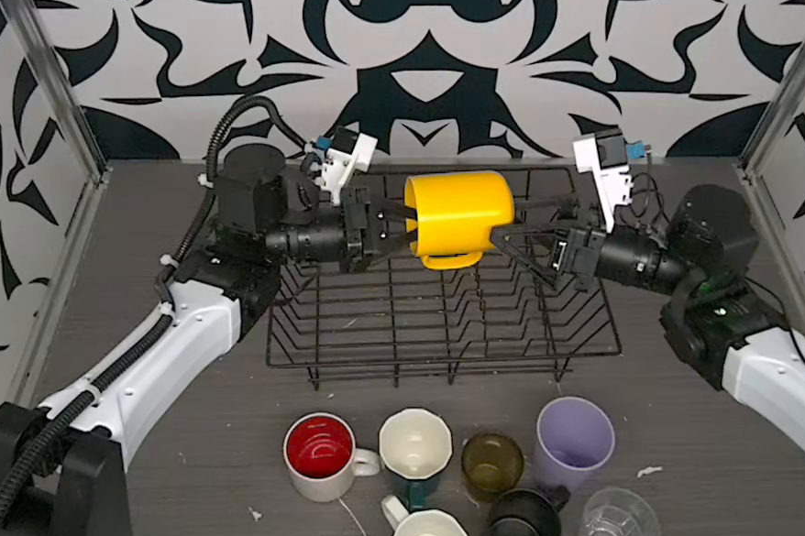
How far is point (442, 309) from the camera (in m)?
1.014
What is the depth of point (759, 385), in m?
0.559
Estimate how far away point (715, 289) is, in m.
0.623
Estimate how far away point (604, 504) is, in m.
0.810
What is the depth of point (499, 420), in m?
0.927
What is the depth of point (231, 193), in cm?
61.9
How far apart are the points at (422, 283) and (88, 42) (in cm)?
64.9
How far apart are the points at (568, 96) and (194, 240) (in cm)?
74.6
